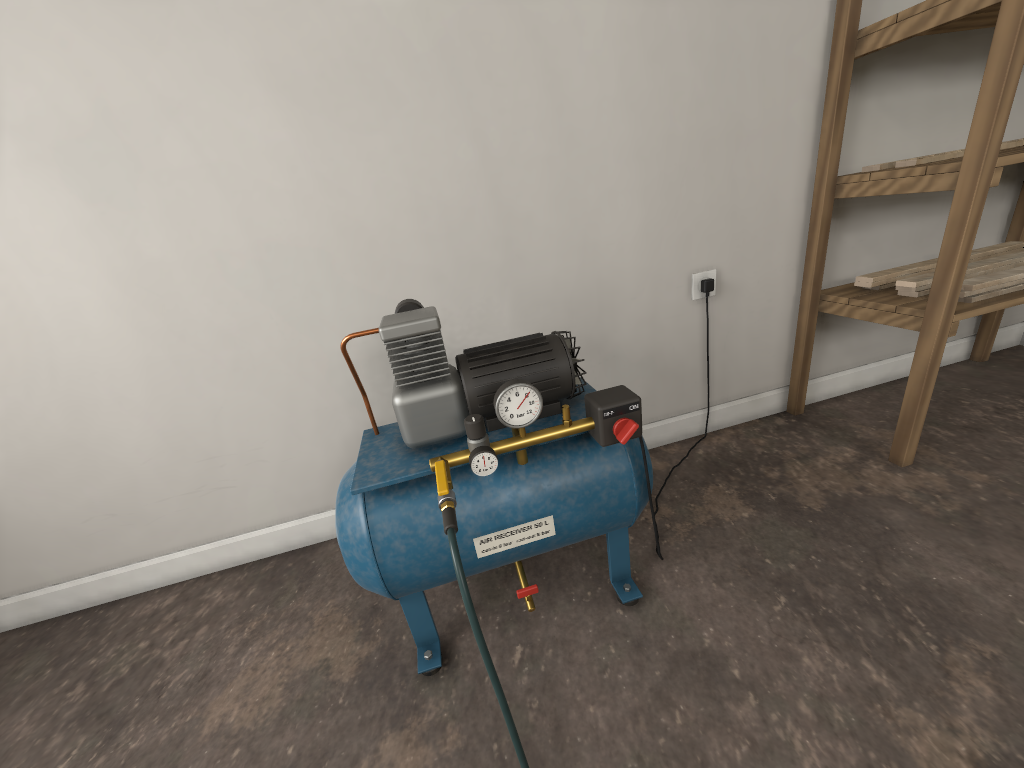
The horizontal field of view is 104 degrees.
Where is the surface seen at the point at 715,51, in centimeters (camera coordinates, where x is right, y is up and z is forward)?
(53.3, 87.1, 105.6)

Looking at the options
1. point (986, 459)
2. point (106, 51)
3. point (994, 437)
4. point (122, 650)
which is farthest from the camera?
point (994, 437)

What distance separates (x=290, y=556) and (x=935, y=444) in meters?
2.019

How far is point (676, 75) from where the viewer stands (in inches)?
41.52

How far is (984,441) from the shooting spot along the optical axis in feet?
4.016

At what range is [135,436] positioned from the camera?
1.057m

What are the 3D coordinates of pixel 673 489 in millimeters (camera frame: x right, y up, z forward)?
(499, -326, 1245)

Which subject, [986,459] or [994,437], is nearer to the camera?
[986,459]

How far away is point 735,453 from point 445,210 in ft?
3.910

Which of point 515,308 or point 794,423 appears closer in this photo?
point 515,308

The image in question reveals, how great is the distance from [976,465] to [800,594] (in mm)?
768

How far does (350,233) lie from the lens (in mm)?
1008

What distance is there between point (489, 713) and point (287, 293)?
1.036 metres

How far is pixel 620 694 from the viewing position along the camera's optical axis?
0.759 metres

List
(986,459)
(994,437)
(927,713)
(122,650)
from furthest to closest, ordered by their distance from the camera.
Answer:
(994,437) → (986,459) → (122,650) → (927,713)

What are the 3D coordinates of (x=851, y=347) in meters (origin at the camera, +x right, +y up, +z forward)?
(1.288, 0.139, 1.530)

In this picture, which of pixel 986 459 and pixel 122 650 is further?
pixel 986 459

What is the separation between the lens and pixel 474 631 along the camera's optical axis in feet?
1.659

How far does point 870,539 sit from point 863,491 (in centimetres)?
19.4

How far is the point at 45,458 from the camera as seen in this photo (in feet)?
3.365

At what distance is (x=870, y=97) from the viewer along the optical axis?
119.9 cm

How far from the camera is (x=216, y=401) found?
3.520 feet

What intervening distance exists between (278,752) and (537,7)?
165.4cm
